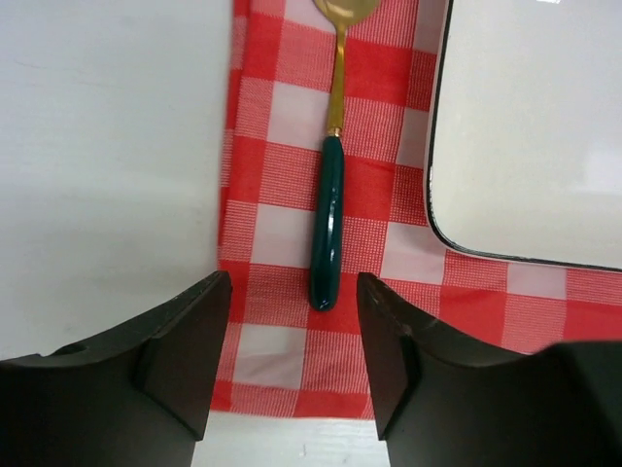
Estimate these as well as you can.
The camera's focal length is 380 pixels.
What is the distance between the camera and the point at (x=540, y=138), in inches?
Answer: 7.5
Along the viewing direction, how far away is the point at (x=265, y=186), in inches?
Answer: 6.9
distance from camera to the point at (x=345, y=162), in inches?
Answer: 7.2
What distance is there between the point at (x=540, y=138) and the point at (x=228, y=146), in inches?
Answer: 6.2
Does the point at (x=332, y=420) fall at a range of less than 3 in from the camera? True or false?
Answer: False
